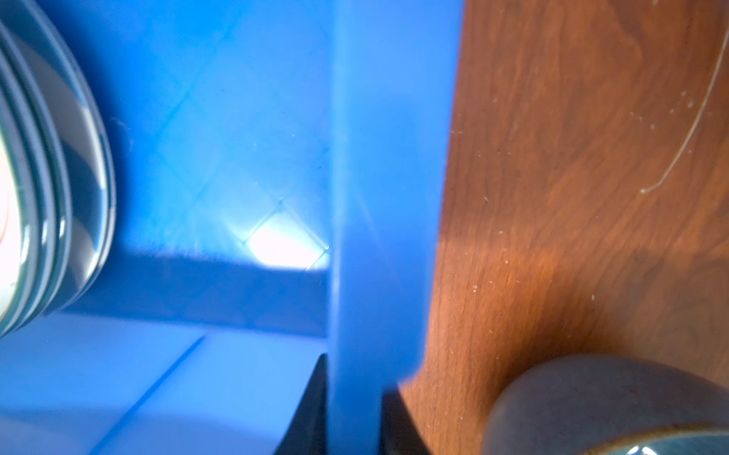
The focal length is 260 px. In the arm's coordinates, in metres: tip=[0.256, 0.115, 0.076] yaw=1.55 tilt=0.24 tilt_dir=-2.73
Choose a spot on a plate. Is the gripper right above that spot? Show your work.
Plate: at (54, 146)
Going straight down, the gripper lands at: (357, 281)
Gap right in the image ≈ -0.139 m
Gap up in the image ≈ 0.076 m
Image right, in the arm's axes = (cos(yaw), sin(yaw)) = (cos(1.55), sin(1.55)) = (0.021, 1.000)
Image up, in the arm's axes = (-sin(yaw), cos(yaw)) = (-1.000, 0.021)
Move = gap right * image right + gap up * image up = -0.139 * (0.021, 1.000) + 0.076 * (-1.000, 0.021) = (-0.079, -0.137) m
Goal = tip + move = (0.256, 0.115) + (-0.079, -0.137) = (0.177, -0.022) m
Length of the move = sqrt((-0.079)^2 + (-0.137)^2) = 0.158 m
Lined up (within 0.02 m)? 0.158 >= 0.02, so no
